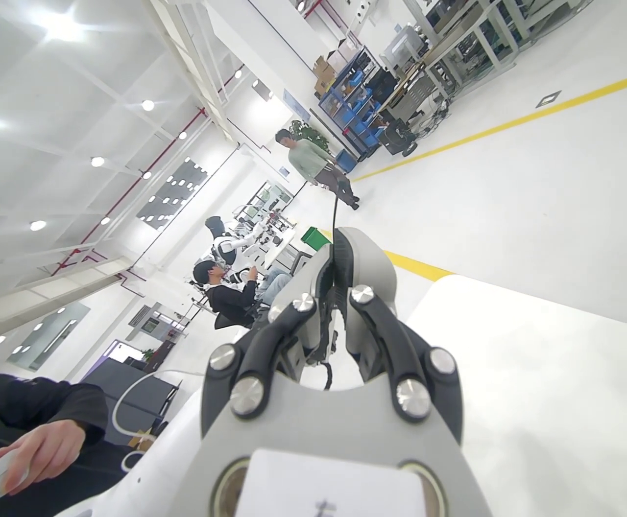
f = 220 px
Given the spot at (350, 298) and the spot at (479, 51), the farther one from the lens is the spot at (479, 51).
From where the picture was taken, the spot at (502, 222) is about 1.3 metres away.
The photo places the spot at (109, 276) at a depth of 5.4 metres.
The scene depth at the spot at (261, 188) is 6.6 metres.
Between the spot at (101, 30) and the spot at (144, 199), the one more in the foreground is the spot at (101, 30).
A straight line from the spot at (261, 188) to the spot at (101, 30) would be 4.0 metres long.
In the real scene, the spot at (479, 51) and the spot at (109, 276) are separated by 8.6 metres, point to point.
Between the spot at (144, 199) and the spot at (350, 298), the distance is 7.8 metres.
